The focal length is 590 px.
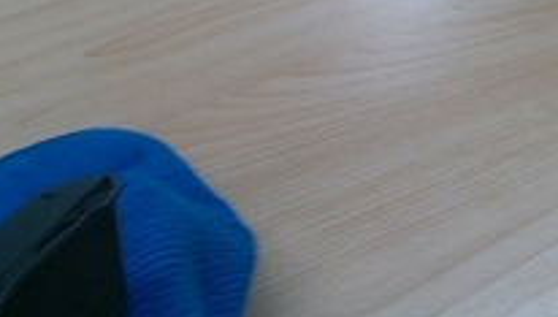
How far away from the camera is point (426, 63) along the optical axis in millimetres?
238

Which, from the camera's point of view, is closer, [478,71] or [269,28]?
[478,71]

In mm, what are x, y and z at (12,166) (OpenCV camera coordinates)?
(-90, 3, 205)

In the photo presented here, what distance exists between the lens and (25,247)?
7.2 centimetres

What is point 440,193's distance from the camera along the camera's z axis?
0.198 meters

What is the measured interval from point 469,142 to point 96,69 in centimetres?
15.5

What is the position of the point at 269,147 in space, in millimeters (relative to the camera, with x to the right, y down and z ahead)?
(-3, -4, 218)

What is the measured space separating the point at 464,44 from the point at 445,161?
0.208ft

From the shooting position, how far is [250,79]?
0.790 feet

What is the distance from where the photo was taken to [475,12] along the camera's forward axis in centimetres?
25.5

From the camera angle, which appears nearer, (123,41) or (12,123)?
(12,123)

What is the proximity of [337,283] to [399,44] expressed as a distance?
113mm

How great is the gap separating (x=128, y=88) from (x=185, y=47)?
31 millimetres

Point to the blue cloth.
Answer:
(185, 288)

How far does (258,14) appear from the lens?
10.51 inches

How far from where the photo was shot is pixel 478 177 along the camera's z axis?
20.1cm

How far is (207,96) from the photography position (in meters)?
0.237

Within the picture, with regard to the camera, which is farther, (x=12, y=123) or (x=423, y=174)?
(x=12, y=123)
